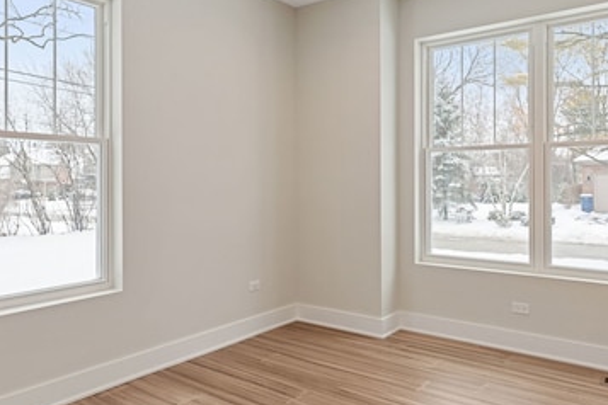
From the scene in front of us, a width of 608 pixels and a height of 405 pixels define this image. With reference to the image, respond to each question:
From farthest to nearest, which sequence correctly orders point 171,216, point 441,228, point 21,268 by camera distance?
point 441,228, point 171,216, point 21,268

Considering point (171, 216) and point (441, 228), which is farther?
point (441, 228)

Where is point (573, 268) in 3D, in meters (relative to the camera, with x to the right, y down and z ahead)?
(1.95, 0.47, 3.63)

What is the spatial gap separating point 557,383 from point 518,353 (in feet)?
1.82

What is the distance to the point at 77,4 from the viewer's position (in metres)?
3.16

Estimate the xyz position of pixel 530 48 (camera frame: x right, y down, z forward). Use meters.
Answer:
(1.73, -1.18, 3.78)

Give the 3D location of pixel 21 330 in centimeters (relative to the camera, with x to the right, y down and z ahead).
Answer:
(-154, 70, 280)

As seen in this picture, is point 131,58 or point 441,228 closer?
point 131,58

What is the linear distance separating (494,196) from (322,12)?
7.14ft

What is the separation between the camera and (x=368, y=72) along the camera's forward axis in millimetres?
4162

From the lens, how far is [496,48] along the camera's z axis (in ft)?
13.0

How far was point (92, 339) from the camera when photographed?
10.3 feet

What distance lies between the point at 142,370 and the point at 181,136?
1.61 metres

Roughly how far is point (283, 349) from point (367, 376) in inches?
31.3

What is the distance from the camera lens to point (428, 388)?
312cm

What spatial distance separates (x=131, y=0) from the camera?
3.29 m

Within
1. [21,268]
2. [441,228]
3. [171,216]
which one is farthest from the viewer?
[441,228]

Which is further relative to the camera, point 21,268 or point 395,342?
point 395,342

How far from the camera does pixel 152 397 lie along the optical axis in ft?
9.98

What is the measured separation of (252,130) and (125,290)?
5.50ft

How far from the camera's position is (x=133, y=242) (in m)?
3.35

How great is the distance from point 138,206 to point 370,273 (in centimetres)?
194

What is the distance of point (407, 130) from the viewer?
4.31m
